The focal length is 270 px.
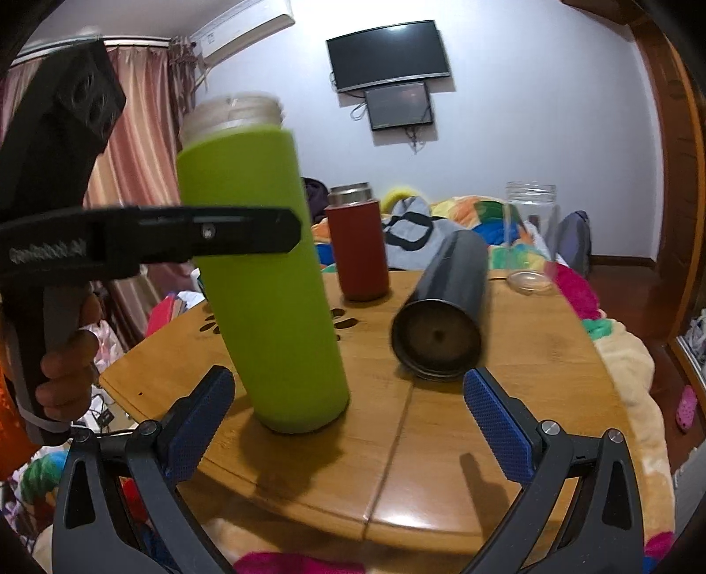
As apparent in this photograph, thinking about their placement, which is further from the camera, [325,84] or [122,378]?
[325,84]

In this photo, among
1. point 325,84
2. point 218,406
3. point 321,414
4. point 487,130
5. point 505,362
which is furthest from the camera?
point 325,84

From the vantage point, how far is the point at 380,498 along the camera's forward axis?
0.343 feet

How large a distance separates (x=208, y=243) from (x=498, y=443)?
0.122 meters

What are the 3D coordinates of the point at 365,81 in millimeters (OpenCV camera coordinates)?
(118, -1353, 1353)

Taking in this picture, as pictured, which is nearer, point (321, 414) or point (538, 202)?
point (321, 414)

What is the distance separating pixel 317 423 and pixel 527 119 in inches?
76.61

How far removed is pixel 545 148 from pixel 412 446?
76.25 inches

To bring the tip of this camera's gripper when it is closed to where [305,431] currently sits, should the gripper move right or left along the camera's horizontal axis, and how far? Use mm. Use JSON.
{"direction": "left", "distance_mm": 26}

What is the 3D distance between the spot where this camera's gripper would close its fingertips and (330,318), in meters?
0.030

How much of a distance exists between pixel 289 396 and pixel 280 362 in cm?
2.2

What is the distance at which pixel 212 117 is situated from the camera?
86mm

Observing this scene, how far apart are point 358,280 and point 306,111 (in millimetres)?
1869

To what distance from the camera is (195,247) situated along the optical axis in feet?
0.268

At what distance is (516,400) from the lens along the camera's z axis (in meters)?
0.079

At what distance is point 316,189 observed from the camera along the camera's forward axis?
1.136m

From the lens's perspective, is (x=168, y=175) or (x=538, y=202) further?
(x=168, y=175)

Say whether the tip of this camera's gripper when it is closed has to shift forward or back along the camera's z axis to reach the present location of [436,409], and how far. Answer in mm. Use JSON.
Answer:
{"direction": "forward", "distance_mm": 24}

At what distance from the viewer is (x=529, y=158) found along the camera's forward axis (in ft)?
4.267

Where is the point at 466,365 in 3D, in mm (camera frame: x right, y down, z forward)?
(80, 48, 167)

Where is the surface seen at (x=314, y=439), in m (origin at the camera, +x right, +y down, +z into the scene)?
(-0.019, 0.086, 0.145)

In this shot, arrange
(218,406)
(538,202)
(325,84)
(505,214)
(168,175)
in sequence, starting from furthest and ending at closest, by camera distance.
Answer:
1. (168,175)
2. (325,84)
3. (505,214)
4. (538,202)
5. (218,406)

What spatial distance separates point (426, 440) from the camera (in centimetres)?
13.3

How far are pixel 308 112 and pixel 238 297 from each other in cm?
200.0

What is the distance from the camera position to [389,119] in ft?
4.730

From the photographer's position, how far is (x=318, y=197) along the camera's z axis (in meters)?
1.130

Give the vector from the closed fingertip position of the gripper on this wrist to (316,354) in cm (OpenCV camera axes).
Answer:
(-1.7, -0.6, 0.5)
